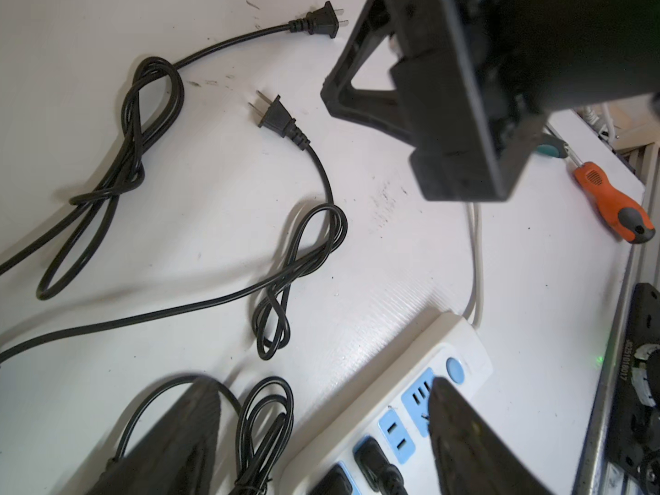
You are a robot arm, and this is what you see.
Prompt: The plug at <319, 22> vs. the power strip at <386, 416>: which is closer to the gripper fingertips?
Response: power strip

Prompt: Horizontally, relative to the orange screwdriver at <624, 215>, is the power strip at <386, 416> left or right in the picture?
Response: left

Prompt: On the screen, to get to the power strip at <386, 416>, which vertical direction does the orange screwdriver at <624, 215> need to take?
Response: down

